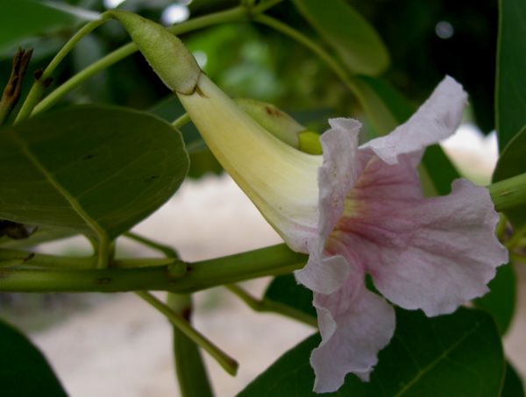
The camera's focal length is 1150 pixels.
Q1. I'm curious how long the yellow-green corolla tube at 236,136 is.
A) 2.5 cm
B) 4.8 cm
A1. B)

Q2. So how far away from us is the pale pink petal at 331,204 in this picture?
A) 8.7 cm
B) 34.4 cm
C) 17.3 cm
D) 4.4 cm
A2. C)

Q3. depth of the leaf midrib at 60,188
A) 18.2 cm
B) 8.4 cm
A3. A)

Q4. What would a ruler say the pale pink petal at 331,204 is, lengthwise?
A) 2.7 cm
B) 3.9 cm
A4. A)

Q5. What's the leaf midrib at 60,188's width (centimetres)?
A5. 0.1 cm.

